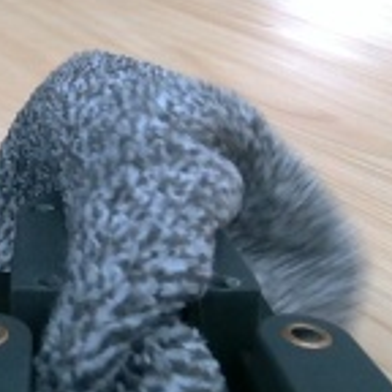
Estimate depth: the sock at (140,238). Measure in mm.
77 mm
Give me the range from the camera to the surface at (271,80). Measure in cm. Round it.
34 cm
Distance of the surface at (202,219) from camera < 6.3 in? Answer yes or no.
Yes
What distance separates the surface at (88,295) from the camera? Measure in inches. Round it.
3 in
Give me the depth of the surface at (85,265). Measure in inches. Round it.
3 in
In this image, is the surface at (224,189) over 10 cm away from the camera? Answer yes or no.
No
